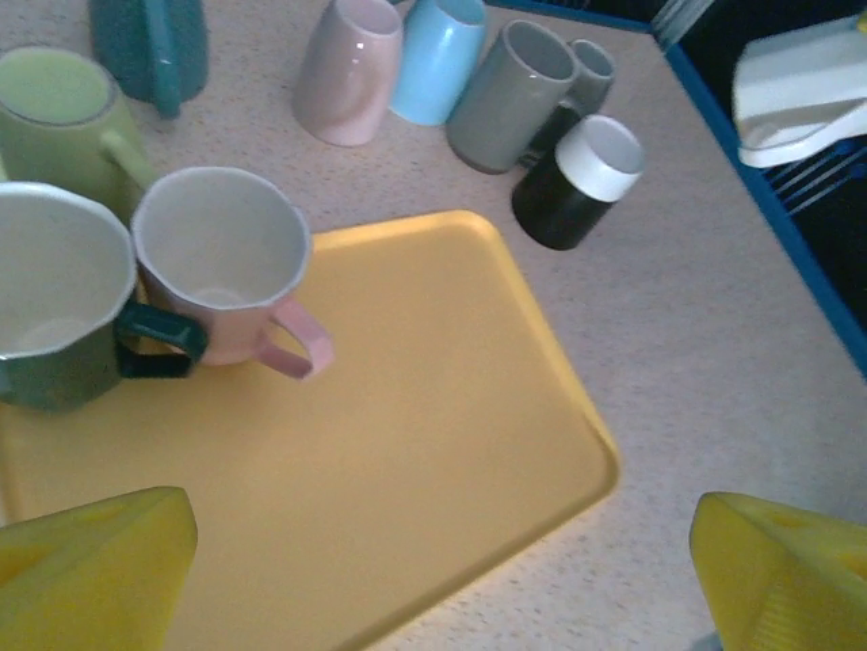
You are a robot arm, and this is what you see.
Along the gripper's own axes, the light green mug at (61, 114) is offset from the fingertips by 19.4 centimeters to the left, 4.7 centimeters up and 21.4 centimeters forward.
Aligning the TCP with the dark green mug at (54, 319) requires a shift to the left.
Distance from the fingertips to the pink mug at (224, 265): 26.3 centimeters.
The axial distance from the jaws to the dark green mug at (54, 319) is 19.0 centimeters.
